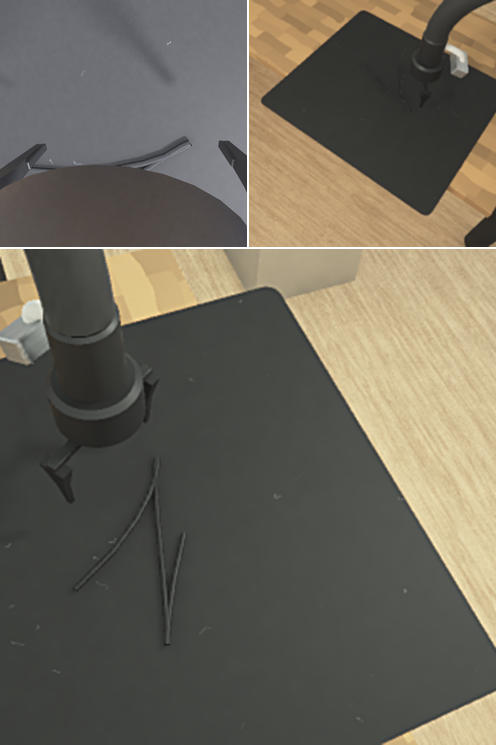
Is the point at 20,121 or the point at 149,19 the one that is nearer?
the point at 149,19

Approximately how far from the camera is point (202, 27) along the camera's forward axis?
12.3 cm

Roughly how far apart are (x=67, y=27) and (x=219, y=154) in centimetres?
14.4

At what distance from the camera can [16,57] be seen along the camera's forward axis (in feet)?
0.47

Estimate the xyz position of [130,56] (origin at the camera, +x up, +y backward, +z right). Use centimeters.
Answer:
(4.5, -13.5, 0.5)

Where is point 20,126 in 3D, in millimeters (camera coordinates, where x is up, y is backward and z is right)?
(-3, -167, -81)

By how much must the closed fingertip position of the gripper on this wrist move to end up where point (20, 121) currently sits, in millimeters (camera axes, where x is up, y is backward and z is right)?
(15, -45, -85)

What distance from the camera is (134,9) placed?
124 mm

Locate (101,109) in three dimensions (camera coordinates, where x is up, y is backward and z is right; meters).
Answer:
(0.011, -0.154, -0.017)

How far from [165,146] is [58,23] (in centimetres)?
11.5

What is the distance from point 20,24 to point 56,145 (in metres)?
0.09

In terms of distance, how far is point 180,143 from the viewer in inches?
6.13

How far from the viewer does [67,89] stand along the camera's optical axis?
0.492ft

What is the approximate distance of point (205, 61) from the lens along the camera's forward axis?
131 millimetres

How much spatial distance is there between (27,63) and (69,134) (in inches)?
2.30

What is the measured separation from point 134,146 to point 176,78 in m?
0.06

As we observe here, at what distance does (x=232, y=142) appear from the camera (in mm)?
153

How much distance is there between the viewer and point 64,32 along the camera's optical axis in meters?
0.13

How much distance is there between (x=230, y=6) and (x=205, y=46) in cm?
2.6

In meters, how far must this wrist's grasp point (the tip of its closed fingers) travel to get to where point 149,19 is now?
0.08

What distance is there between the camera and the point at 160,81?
5.50 inches
